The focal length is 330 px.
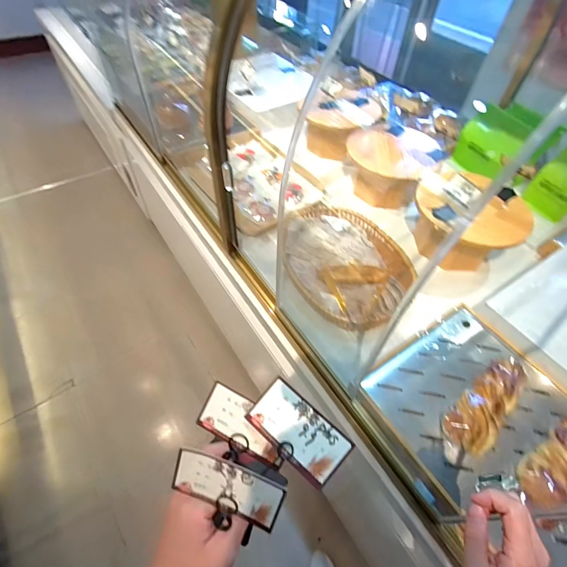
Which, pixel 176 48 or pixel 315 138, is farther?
pixel 176 48

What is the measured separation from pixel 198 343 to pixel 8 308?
0.910m

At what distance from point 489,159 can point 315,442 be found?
126.3 cm

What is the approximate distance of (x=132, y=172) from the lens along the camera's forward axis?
5.847ft

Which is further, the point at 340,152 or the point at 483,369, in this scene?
the point at 340,152

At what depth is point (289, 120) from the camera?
1215 millimetres

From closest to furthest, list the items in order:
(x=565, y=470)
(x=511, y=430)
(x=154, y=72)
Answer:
1. (x=565, y=470)
2. (x=511, y=430)
3. (x=154, y=72)

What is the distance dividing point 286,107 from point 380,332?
0.871m

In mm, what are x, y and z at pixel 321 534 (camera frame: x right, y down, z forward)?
(126, 832, 1102)

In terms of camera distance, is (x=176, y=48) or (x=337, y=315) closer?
(x=337, y=315)

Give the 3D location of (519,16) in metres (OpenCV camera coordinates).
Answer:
(1.274, -1.442, 1.798)

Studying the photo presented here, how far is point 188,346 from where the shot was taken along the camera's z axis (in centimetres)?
148.8

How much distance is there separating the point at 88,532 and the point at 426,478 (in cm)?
114.5

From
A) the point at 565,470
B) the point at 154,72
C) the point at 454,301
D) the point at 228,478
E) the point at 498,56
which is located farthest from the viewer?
the point at 498,56

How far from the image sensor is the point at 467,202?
779 millimetres

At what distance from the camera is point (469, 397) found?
62.0 centimetres

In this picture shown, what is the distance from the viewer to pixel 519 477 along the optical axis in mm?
577

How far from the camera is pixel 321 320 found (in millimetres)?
784

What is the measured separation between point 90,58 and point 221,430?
212.7cm

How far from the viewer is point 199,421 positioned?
1.030 feet

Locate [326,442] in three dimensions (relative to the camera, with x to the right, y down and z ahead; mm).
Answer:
(38, 138, 289)

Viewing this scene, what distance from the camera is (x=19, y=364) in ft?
4.313

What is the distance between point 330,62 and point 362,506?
1.825 m
